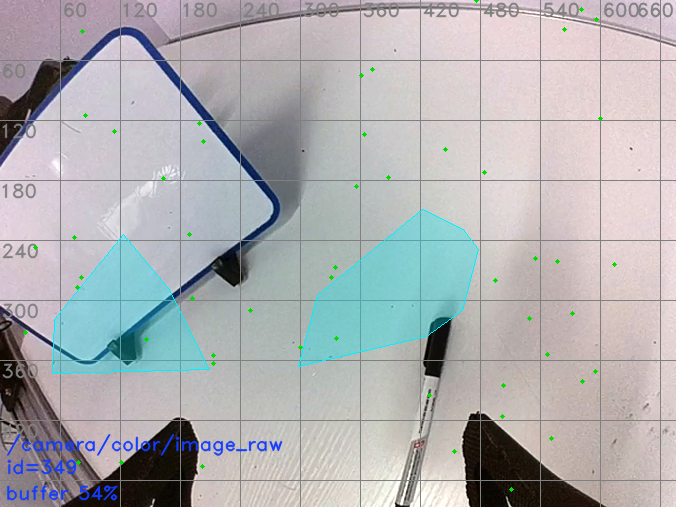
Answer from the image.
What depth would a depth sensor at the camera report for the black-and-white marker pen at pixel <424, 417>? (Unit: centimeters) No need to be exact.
23 centimeters.
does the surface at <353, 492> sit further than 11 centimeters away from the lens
Yes.
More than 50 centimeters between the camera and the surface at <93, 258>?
No.
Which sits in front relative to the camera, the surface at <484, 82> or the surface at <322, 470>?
The surface at <322, 470>.
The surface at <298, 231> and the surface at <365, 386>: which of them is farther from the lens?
The surface at <298, 231>.
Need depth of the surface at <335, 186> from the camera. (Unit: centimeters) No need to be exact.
33 centimeters.
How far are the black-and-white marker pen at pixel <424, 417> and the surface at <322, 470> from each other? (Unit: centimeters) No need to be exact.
9 centimeters.
